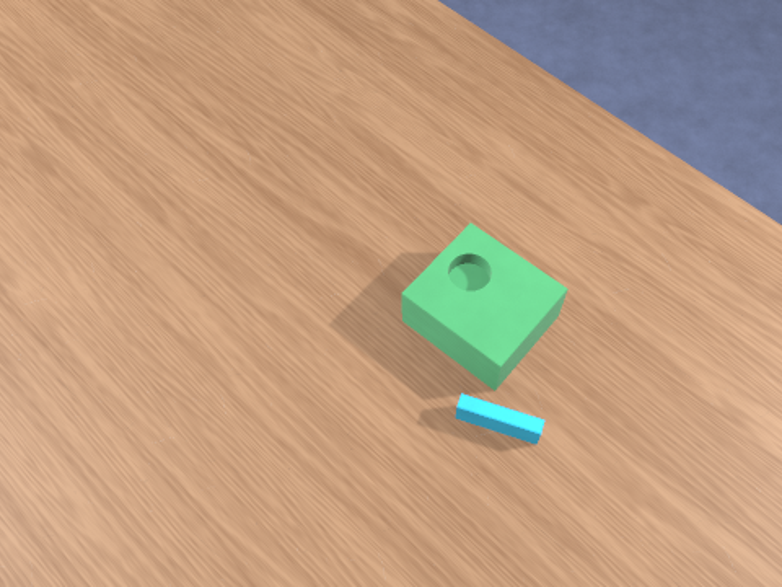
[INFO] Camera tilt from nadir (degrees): 29
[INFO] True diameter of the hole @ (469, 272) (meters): 0.03
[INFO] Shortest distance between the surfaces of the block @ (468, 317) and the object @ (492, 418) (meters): 0.02
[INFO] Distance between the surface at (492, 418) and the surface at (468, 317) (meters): 0.07
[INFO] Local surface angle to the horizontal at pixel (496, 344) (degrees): 0
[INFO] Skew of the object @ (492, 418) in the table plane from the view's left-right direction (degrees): 20
